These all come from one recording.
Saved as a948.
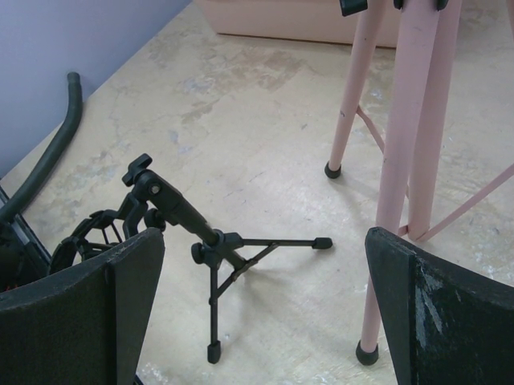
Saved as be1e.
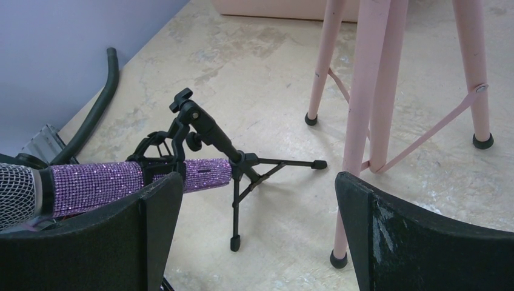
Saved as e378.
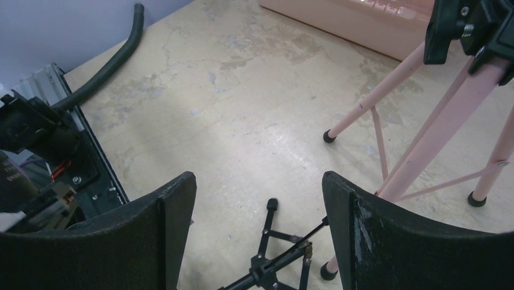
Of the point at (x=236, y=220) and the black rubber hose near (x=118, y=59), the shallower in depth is the point at (x=236, y=220).
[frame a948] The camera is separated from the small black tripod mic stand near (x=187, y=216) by 28.7 cm.
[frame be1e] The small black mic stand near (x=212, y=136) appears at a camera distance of 28.1 cm.
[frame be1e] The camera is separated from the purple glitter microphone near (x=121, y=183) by 23.1 cm.
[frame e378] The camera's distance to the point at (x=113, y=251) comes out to 6.7 cm.
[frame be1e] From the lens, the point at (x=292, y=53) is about 51.1 cm away.
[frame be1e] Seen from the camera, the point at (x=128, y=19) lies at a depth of 70.3 cm.
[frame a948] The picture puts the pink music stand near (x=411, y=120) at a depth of 15.1 cm.
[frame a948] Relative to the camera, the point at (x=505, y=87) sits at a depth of 41.2 cm.
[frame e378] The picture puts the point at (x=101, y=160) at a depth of 48.1 cm.
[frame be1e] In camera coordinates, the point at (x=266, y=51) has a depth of 54.0 cm.
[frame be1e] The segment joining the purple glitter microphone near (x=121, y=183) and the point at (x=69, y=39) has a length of 60.6 cm.
